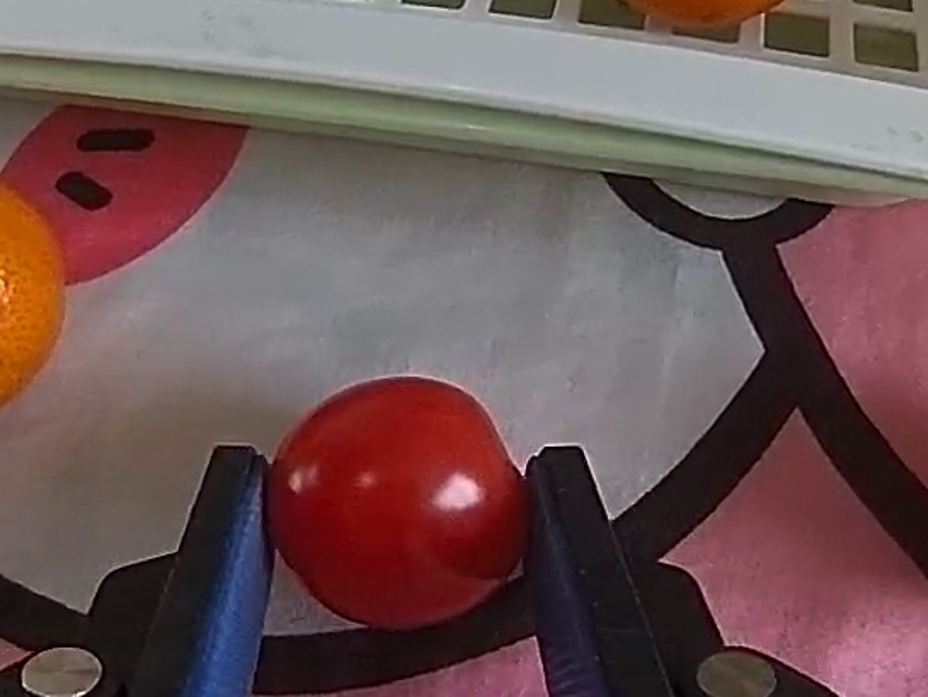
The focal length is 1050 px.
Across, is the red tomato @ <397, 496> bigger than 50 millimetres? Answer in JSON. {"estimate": false}
